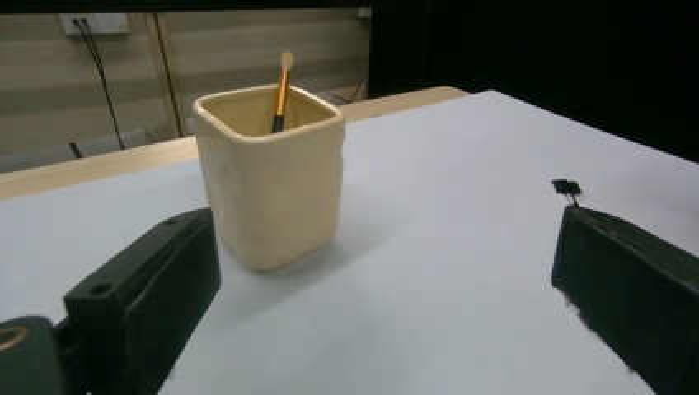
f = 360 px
Q1. how far away is the cup at (272, 186) from the camera in this shot
(Unit: centimetres) Just the number.
A1. 21.7

Q2. how far away is the point at (37, 129) from the camera in this shot
(Unit: centimetres) Just the number.
A2. 111.2

Q3. how far away is the point at (536, 79) from the camera in this shot
(Unit: centimetres) Just the number.
A3. 106.8

Q4. how far away is the point at (469, 188) from the camera in this shot
(Unit: centimetres) Just the number.
A4. 38.2

Q5. how far away is the point at (521, 259) from the camera in this shot
(Unit: centimetres) Just the number.
A5. 29.7

Q6. how far away is the point at (154, 116) from the camera in this shot
(Unit: centimetres) Just the number.
A6. 133.1

Q7. What's the straight distance from the cup at (272, 186) over to the point at (28, 201)? (Unit: centimetres) Just the number.
A7. 25.1

